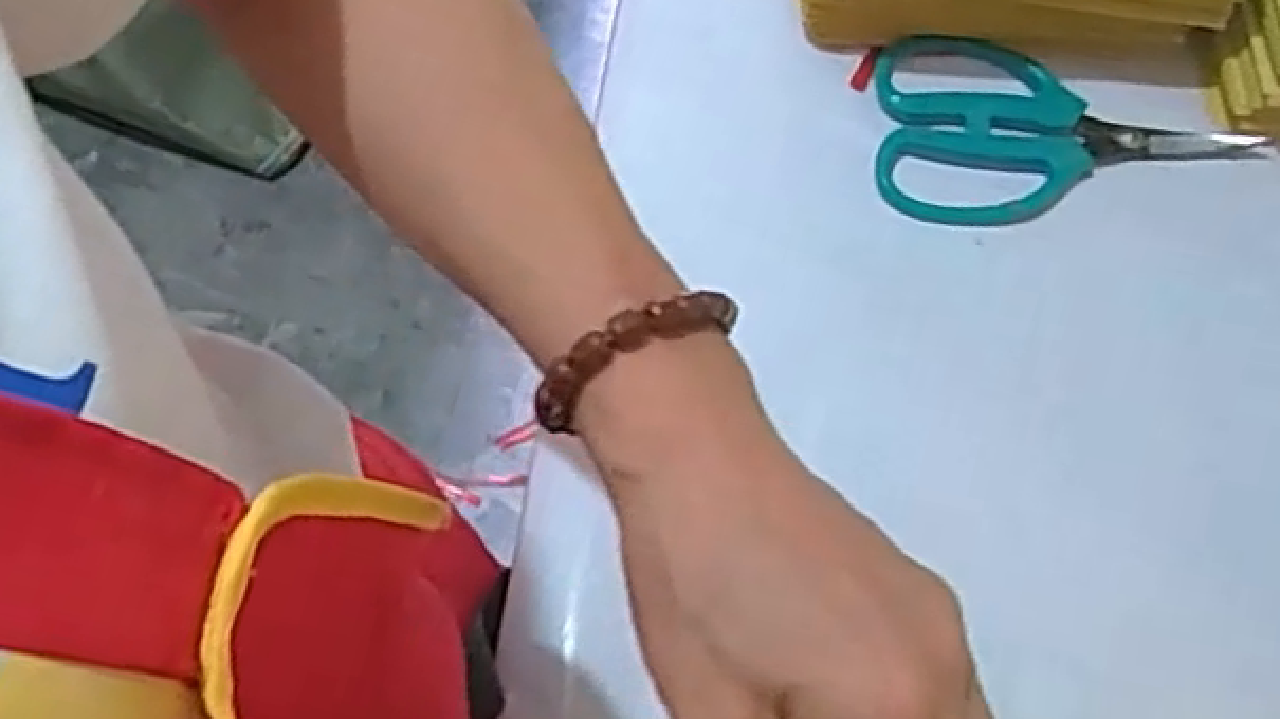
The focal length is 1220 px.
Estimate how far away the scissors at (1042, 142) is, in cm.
48.5
